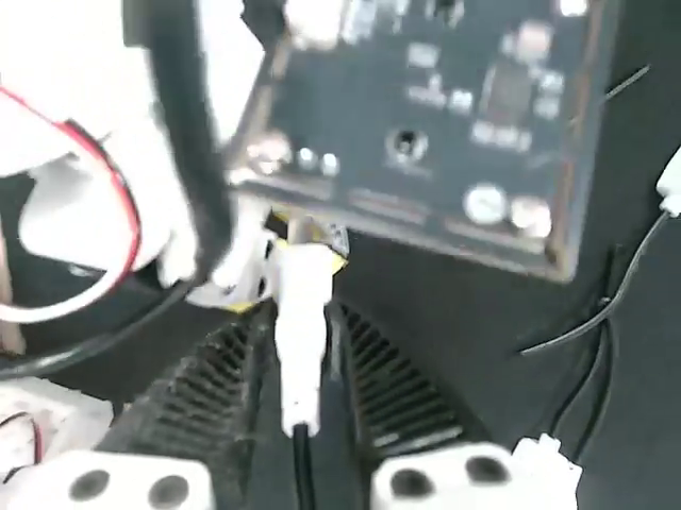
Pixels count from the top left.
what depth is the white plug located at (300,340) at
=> Approx. 121 mm.
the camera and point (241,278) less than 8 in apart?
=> Yes.
